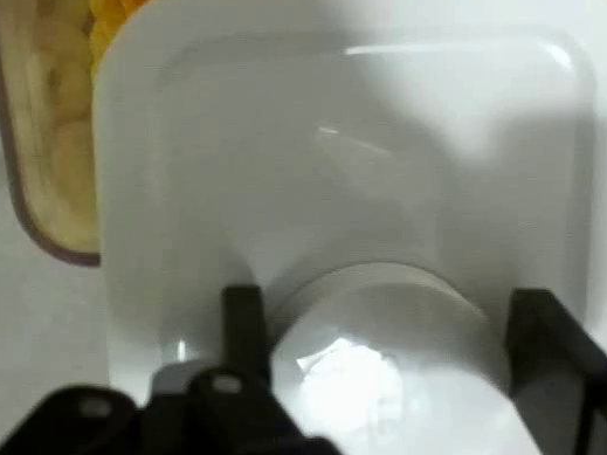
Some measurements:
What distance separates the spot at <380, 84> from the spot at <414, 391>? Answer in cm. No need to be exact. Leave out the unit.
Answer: 6
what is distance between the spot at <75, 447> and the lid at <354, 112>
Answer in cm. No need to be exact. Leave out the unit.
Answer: 9
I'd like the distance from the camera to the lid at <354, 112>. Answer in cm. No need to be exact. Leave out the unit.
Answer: 17
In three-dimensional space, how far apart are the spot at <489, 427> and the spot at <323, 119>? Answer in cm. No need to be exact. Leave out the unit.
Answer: 7
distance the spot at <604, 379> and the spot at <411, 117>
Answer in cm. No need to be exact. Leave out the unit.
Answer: 6
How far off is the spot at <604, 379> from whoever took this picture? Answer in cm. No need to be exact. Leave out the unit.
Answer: 13
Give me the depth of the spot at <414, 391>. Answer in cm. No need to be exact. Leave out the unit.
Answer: 17
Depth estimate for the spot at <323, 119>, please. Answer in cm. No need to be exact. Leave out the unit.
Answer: 17
